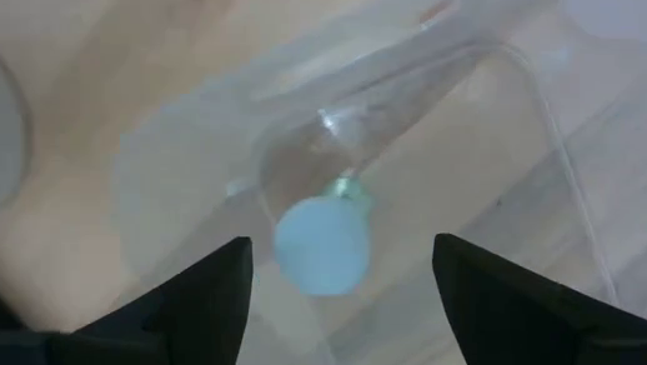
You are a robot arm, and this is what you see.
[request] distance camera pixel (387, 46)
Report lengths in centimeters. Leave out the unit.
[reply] 16
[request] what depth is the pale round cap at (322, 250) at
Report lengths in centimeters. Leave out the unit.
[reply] 11
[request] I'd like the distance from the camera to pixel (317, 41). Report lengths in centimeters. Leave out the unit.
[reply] 16
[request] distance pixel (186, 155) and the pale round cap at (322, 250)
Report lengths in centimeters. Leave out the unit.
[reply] 10
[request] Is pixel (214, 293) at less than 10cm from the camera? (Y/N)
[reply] Y
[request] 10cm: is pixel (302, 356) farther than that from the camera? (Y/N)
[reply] Y
